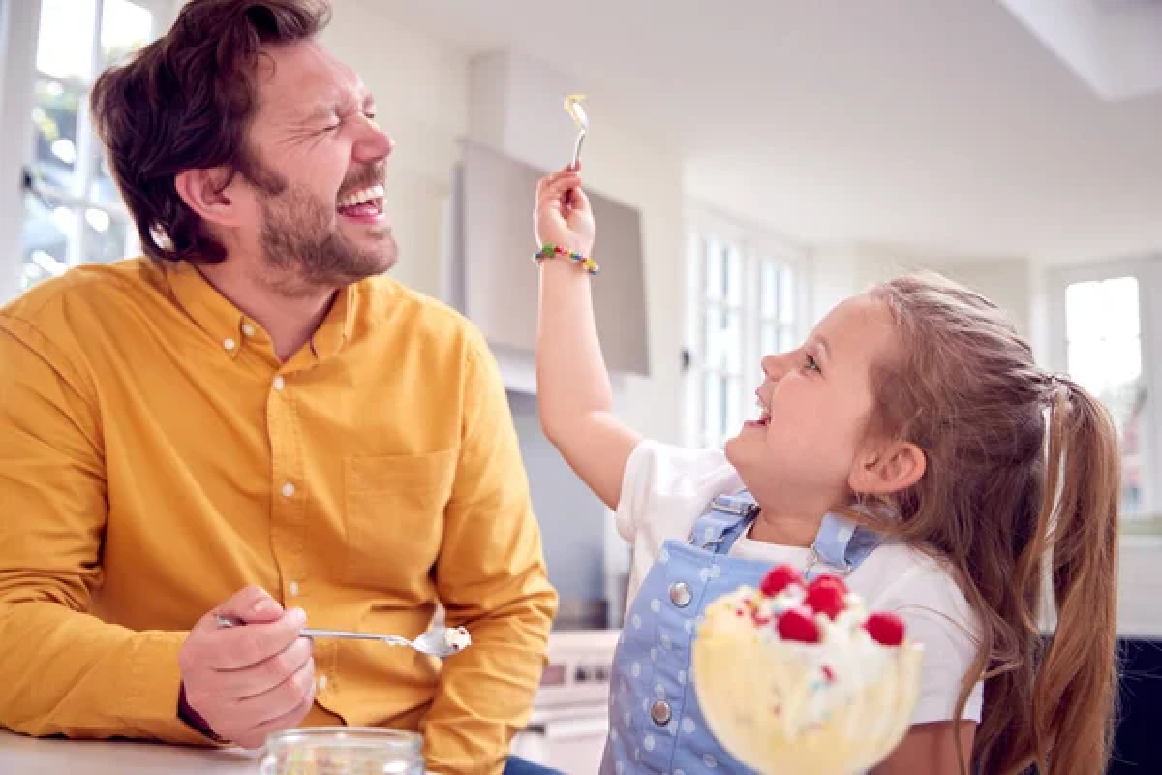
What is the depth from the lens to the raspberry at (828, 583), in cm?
62.4
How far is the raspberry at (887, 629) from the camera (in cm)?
59.5
